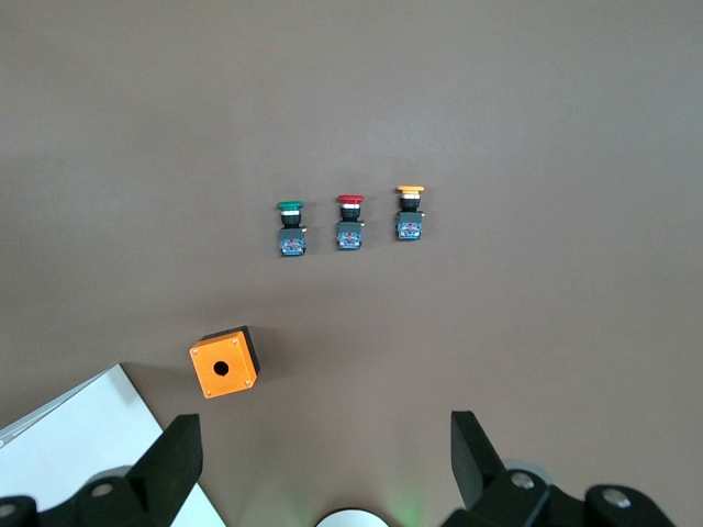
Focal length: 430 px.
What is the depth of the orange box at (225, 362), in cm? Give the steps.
True span ≈ 8.6 cm
Endpoints: (217, 333), (233, 391)
Span in pixels = √((233 − 217)² + (391 − 333)²) = 60 px
Distance from the camera = focal length × true span ÷ span in pixels = 430 × 8.6 ÷ 60 = 61.6 cm
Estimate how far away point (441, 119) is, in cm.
62.7
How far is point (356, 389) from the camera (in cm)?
68.3
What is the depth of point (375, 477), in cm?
70.6
